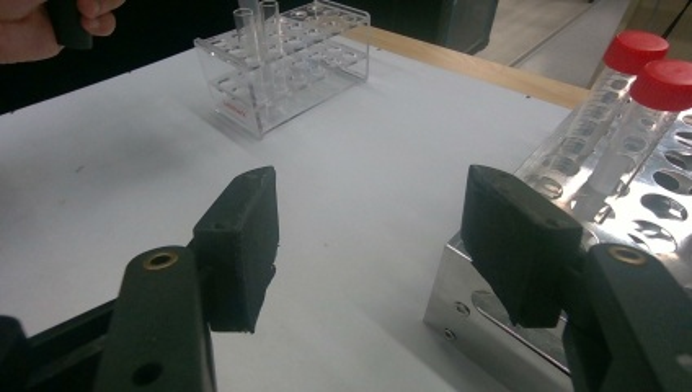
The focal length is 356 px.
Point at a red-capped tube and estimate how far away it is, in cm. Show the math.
Location: (637, 56)
Opposite edges: (628, 75), (642, 31)
Span in pixels = sqrt((642 - 628)^2 + (75 - 31)^2) = 46 px
Real span ≈ 2.1 cm
Depth = focal length * real span / span in pixels = 356 * 2.1 / 46 = 16.3 cm
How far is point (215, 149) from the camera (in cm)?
32.5
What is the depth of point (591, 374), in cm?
6.4
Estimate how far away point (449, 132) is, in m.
0.335
